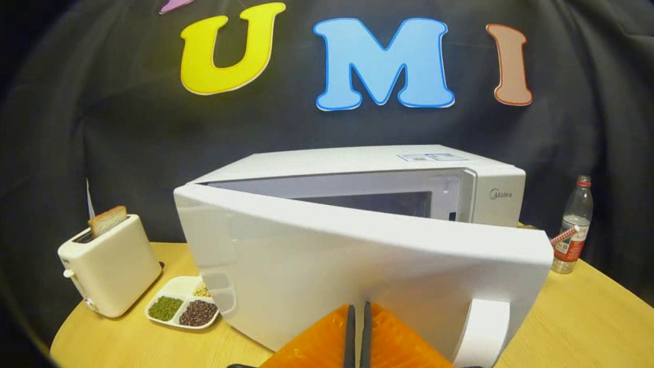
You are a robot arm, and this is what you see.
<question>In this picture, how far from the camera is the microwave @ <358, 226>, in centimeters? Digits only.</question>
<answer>13</answer>
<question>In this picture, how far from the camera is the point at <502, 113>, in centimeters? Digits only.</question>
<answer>55</answer>
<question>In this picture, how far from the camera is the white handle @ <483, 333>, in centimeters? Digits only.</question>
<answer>8</answer>
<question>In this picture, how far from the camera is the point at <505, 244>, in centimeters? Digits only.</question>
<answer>10</answer>
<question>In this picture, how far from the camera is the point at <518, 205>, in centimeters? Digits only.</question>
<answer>24</answer>
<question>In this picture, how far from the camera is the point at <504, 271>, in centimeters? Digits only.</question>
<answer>9</answer>
